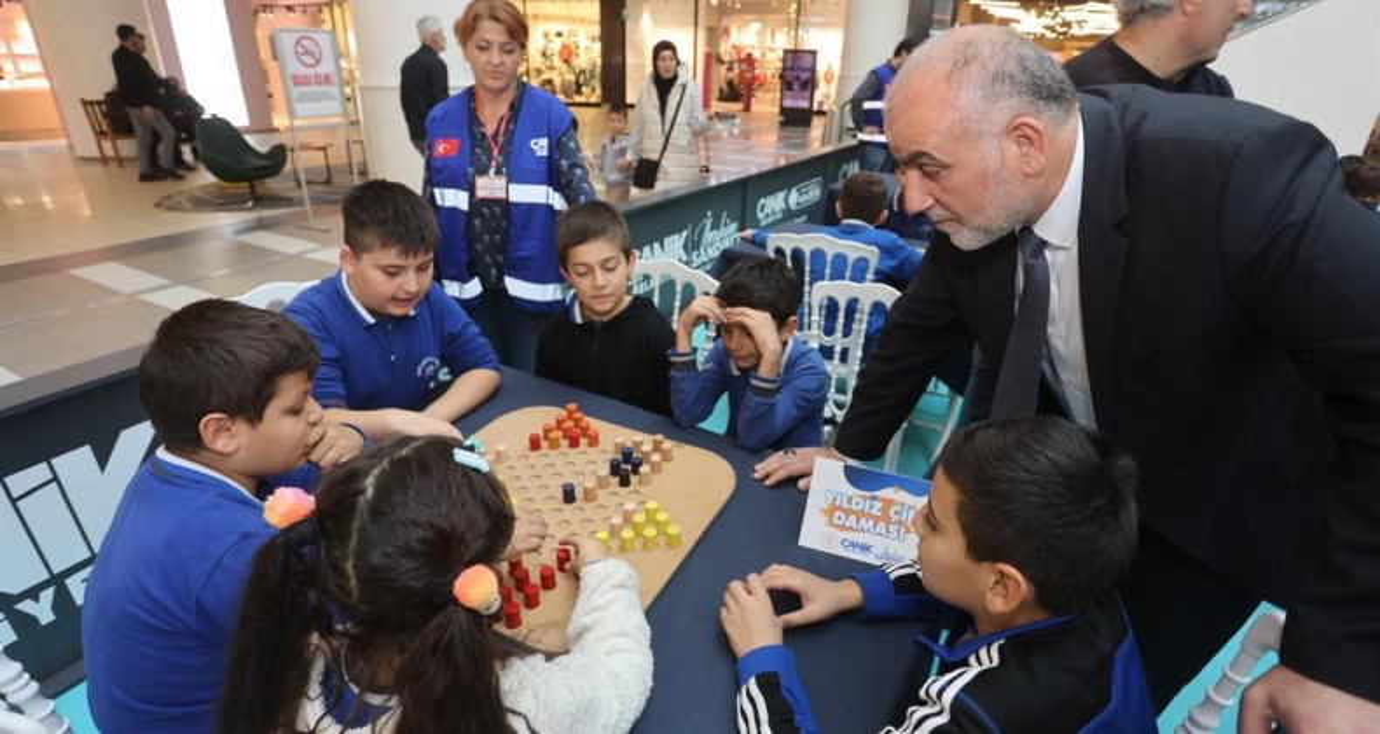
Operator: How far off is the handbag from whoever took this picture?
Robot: About 4.89 metres
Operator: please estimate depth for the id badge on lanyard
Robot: About 2.21 metres
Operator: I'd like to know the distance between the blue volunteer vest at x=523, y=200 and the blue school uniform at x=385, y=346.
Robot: About 0.66 metres
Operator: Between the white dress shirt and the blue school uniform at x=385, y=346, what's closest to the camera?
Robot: The white dress shirt
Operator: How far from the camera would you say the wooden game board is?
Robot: About 1.51 metres
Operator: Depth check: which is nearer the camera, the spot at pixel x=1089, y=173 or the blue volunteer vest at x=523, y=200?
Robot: The spot at pixel x=1089, y=173
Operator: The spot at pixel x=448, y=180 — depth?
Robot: About 2.24 metres
